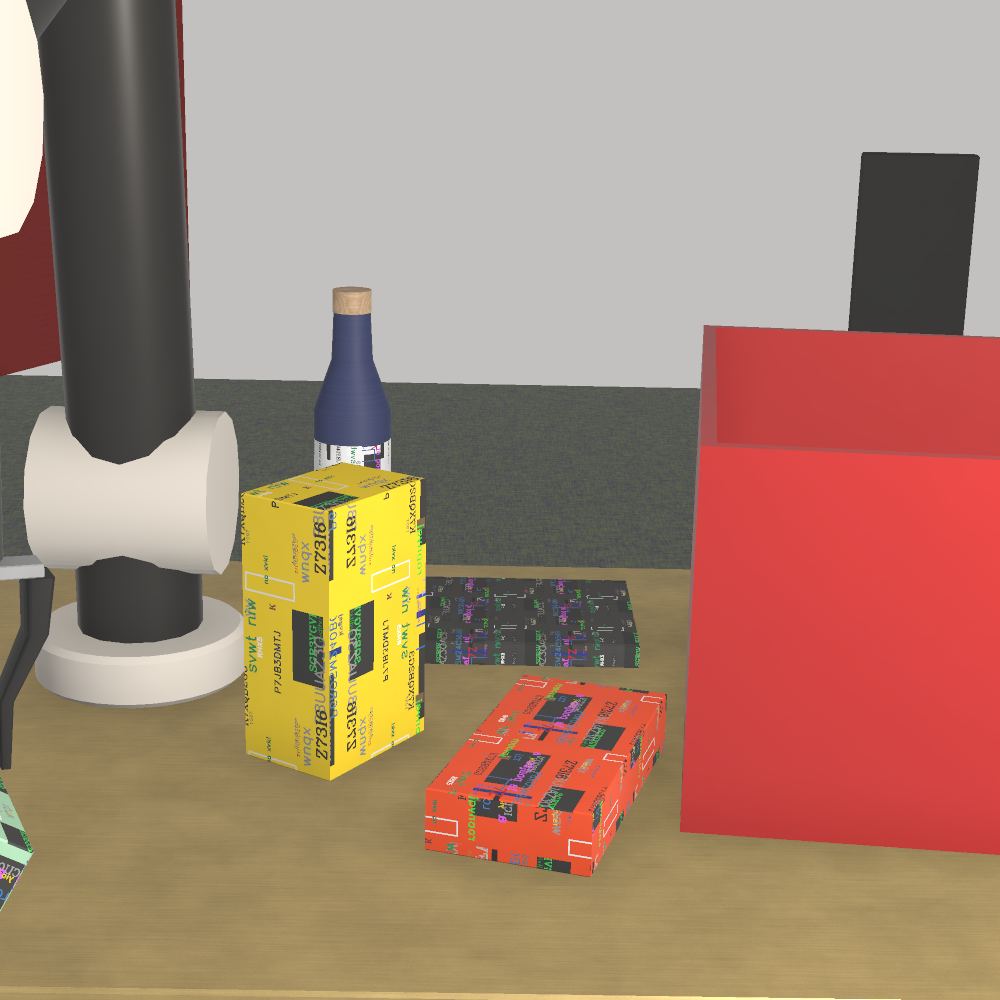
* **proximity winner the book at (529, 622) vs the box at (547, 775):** The box.
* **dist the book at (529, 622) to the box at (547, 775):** 30.3 centimeters.
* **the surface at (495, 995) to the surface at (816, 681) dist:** 25.2 centimeters.
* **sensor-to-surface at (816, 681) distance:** 91.8 centimeters.
